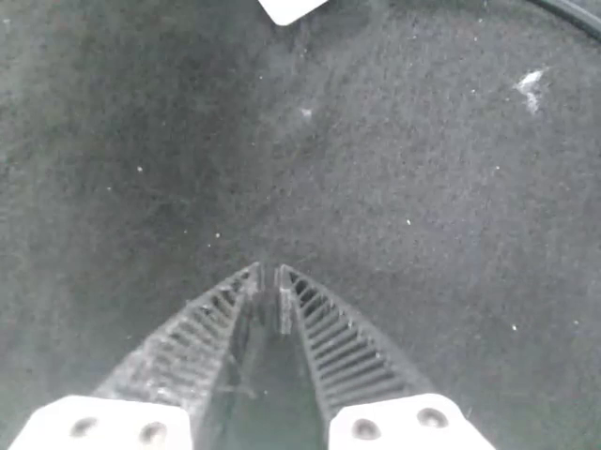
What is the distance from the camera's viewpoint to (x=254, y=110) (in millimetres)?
148

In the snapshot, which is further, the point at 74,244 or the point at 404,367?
the point at 74,244

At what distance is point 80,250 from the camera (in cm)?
14.7

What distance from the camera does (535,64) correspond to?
0.145 meters

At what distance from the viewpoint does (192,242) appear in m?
0.147

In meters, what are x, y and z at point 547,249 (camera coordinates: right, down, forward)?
(0.084, 0.010, 0.142)

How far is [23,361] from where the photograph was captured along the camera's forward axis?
142mm

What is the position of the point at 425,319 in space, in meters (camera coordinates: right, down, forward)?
(0.043, 0.033, 0.142)

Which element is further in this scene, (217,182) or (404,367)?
(217,182)

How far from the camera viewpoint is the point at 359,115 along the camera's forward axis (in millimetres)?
147

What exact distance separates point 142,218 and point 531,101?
0.139 m

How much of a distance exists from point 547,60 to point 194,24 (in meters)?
0.121

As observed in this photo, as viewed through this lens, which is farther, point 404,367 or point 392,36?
point 392,36

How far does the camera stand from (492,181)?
0.144m

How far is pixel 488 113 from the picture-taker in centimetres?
14.5

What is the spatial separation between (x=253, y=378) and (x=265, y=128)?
0.271 ft

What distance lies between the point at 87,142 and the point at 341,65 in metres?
0.092

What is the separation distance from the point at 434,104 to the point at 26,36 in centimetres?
14.5

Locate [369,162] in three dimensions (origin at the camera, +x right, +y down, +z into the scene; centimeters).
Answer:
(2.5, -1.9, 14.6)

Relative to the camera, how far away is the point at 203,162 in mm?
148

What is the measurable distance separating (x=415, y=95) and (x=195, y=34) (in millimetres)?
79
